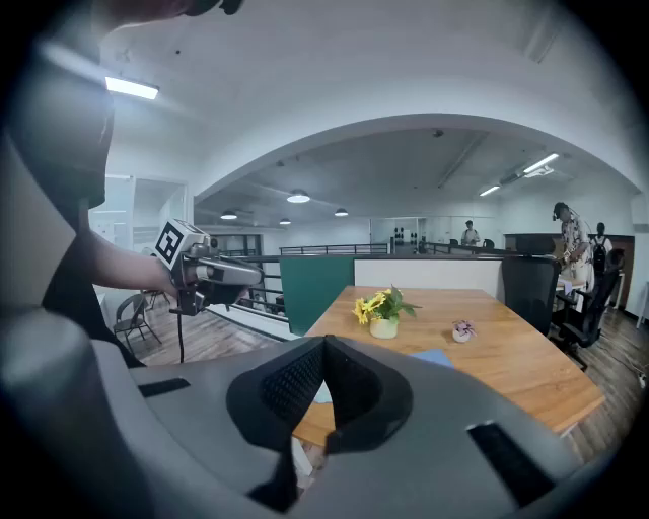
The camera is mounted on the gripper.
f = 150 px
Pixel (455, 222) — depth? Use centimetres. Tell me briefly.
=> The depth is 405 cm.
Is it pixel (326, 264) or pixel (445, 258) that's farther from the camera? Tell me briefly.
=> Pixel (326, 264) is farther.
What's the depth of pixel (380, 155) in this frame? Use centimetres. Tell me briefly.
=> The camera is 298 cm from pixel (380, 155).
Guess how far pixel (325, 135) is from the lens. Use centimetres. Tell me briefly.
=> Roughly 123 cm from the viewpoint.
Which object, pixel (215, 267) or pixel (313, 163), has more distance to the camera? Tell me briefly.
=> Pixel (313, 163) is farther.
